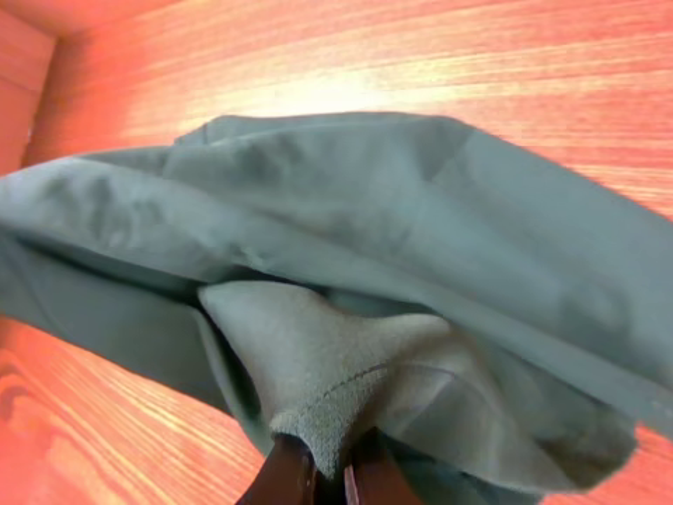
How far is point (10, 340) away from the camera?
713 millimetres

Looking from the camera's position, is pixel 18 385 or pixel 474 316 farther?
pixel 18 385

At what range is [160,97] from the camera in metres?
0.611

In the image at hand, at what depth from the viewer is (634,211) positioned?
11.07 inches

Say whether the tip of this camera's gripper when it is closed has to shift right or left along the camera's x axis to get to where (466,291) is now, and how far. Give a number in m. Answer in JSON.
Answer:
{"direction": "right", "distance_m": 0.088}

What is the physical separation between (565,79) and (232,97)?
0.355 metres

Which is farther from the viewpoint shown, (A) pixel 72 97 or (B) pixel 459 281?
(A) pixel 72 97

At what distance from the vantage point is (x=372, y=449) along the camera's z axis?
68mm

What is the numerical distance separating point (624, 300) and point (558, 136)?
0.123m

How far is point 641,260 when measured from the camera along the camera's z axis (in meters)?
0.272

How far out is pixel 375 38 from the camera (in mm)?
428

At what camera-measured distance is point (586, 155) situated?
0.309m

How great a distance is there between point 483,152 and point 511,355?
147 millimetres

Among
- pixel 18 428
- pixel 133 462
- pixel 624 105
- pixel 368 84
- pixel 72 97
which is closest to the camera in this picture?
pixel 624 105

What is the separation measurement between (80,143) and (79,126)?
35mm

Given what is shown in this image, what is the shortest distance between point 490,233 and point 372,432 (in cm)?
25.7

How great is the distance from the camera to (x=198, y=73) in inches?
22.56

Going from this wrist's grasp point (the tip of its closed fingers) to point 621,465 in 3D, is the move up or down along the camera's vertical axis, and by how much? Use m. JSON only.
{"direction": "down", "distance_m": 0.090}

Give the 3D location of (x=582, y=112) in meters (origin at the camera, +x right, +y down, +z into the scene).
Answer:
(0.172, -0.098, 0.316)

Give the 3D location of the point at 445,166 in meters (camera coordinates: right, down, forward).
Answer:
(0.081, -0.064, 0.338)

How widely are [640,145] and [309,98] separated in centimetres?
29.4

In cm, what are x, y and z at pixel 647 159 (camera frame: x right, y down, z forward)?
(20.0, -6.0, 28.9)

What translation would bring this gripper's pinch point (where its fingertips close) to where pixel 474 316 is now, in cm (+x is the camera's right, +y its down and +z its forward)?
(8.8, 0.6, 19.4)

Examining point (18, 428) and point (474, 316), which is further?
point (18, 428)

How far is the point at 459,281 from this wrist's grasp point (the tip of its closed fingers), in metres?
0.232

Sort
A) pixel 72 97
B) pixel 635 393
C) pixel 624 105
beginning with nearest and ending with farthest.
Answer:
pixel 635 393 < pixel 624 105 < pixel 72 97

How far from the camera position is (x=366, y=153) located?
1.174 feet
